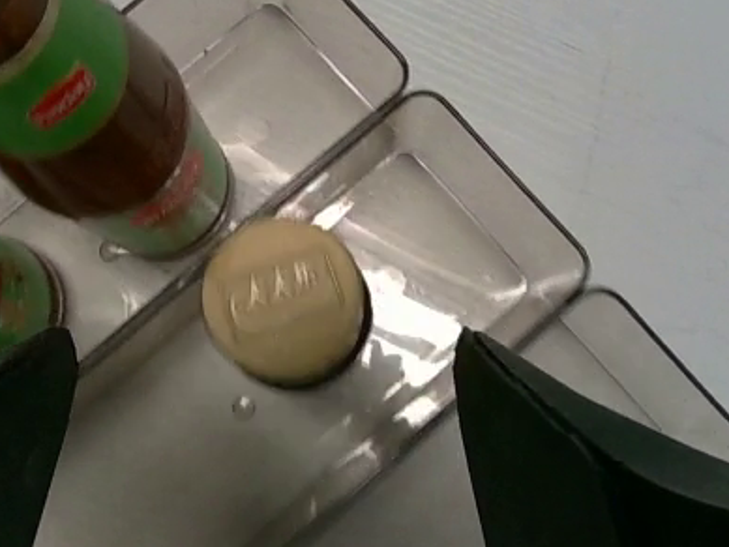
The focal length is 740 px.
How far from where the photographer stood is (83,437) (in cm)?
26.7

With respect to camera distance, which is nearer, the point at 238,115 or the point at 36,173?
the point at 36,173

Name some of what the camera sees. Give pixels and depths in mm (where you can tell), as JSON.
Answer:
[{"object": "clear tray", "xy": [520, 208]}, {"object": "tray bottle", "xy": [285, 298], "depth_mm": 119}]

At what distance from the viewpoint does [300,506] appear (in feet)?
0.885

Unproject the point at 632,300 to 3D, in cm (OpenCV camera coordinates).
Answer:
(10.0, 1.0, 28.5)

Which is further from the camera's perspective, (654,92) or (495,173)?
(654,92)

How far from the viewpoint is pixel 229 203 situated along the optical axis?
0.886 ft

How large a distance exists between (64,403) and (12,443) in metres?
0.026

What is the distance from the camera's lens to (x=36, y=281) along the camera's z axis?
24.3 centimetres

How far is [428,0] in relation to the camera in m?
0.292

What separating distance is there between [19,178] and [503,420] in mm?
115

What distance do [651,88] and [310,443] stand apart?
0.189 metres

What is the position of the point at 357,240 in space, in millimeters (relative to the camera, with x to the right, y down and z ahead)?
(-3, -12, 281)

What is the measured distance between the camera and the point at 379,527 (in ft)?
0.891

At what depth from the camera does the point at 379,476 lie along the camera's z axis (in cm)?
27.2

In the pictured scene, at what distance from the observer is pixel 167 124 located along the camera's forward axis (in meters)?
0.174

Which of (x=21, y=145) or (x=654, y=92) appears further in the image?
(x=654, y=92)

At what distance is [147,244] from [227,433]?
8.2cm
